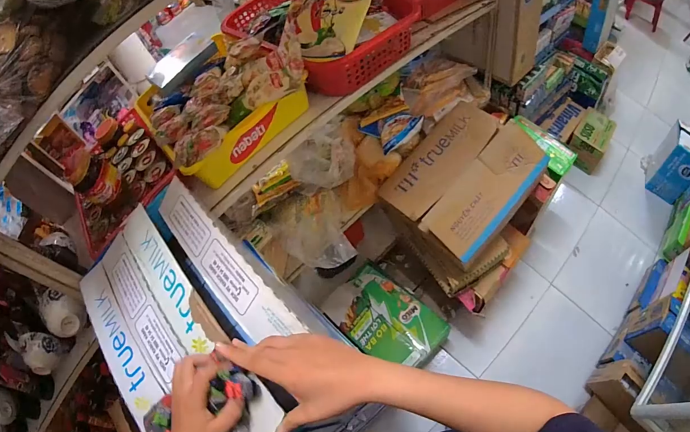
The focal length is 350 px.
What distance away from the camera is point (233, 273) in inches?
15.87

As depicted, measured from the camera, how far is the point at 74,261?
0.572 m

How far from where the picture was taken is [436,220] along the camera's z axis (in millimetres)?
861

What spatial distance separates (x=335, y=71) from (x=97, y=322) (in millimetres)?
592

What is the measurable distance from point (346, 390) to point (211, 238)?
266 millimetres

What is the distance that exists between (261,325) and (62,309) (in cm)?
44.6

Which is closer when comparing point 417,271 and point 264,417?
point 264,417

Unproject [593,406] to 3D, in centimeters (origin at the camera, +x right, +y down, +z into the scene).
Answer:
(92.6, 69.2, 90.4)

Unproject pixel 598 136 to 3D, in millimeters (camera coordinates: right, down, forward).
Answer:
(1125, -390, 1227)

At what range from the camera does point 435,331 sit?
1.061 metres

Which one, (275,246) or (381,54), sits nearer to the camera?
(381,54)

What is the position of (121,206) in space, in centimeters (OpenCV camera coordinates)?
(-44.1, -2.9, 58.3)

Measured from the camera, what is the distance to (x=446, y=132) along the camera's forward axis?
0.944 metres

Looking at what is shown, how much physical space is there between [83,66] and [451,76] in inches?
37.12

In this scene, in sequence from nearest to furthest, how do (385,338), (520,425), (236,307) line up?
(520,425) → (236,307) → (385,338)

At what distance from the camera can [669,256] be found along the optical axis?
88.9 cm

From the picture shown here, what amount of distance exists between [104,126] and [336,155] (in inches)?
24.70

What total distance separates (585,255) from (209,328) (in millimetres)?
1452

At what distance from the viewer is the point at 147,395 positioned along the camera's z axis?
341mm

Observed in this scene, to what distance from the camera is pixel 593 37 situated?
1170mm

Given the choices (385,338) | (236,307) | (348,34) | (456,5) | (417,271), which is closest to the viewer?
(236,307)

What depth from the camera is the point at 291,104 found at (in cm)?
64.2

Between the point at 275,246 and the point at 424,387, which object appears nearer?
the point at 424,387
